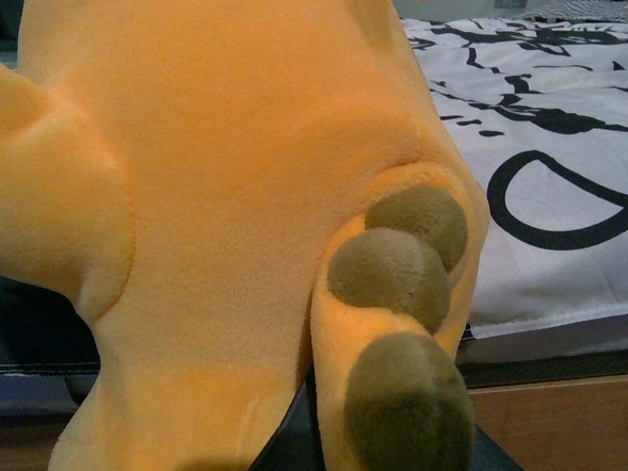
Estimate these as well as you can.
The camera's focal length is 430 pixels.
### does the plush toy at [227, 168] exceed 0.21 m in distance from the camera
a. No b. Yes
a. No

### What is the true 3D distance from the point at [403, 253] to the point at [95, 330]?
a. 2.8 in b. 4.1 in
a. 2.8 in

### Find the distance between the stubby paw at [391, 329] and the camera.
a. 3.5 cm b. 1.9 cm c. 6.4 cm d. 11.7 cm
c. 6.4 cm

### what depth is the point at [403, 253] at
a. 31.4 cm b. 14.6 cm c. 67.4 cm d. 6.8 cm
d. 6.8 cm

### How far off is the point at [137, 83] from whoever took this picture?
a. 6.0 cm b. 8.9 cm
b. 8.9 cm

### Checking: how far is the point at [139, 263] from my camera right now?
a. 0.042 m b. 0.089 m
b. 0.089 m

